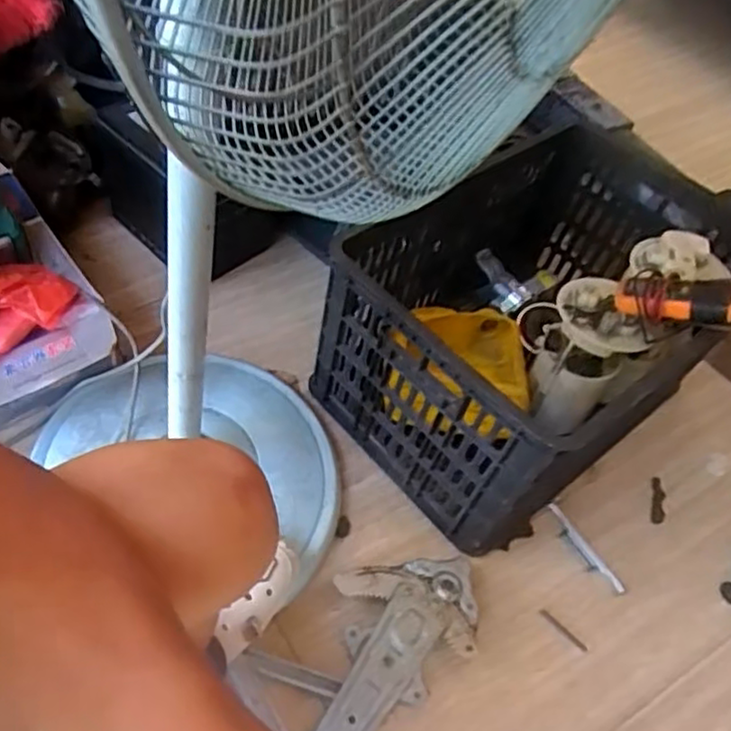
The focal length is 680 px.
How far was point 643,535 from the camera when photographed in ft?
2.965

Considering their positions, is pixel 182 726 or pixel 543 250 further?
pixel 543 250

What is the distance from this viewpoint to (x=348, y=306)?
2.547 feet

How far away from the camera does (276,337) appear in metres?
0.989

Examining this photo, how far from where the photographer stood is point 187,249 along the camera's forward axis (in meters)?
0.514

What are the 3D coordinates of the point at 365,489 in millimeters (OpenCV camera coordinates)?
(-7, 156, 874)

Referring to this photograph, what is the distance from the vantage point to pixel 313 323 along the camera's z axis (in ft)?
3.320

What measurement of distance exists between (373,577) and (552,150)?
1.960 feet

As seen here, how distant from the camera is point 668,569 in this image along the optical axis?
34.74 inches

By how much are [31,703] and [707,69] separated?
6.310 feet

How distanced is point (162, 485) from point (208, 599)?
56mm

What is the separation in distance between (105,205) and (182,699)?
0.988 m

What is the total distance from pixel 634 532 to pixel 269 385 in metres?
0.485

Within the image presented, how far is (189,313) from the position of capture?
1.877 feet

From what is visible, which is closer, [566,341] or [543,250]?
[566,341]

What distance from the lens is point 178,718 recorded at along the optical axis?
0.638 ft

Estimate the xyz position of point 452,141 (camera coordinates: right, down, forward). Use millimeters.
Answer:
(47, -131, 405)

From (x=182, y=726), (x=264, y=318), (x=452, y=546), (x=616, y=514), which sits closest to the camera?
(x=182, y=726)

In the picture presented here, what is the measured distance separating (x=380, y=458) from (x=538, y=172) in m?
0.443

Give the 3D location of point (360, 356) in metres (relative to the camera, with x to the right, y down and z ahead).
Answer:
(-0.011, -0.012, 0.809)

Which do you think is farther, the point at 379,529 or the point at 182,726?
the point at 379,529

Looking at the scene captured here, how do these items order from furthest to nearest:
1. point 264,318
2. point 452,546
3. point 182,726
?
point 264,318
point 452,546
point 182,726

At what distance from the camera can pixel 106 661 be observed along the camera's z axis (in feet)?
0.690
